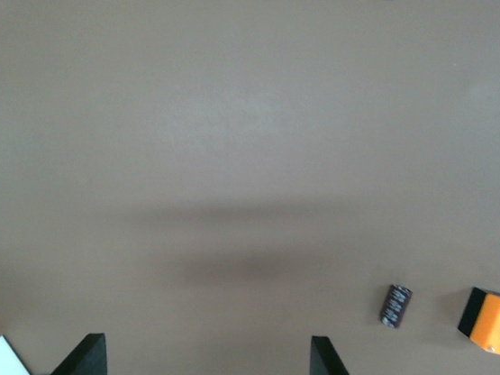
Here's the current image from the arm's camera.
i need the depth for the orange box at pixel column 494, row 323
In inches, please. roughly 19.6 in
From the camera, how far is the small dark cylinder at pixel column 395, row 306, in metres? roughly 0.532 m
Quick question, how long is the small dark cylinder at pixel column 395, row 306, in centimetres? roughly 6.6 cm
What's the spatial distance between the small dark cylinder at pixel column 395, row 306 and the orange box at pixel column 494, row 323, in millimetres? roughly 132 mm
